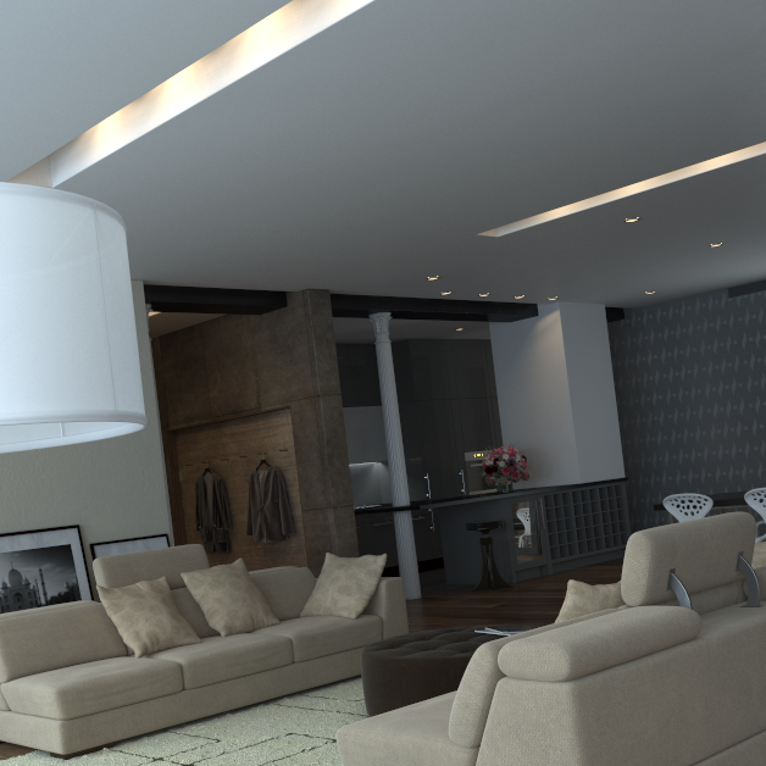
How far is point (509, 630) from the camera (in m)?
5.536
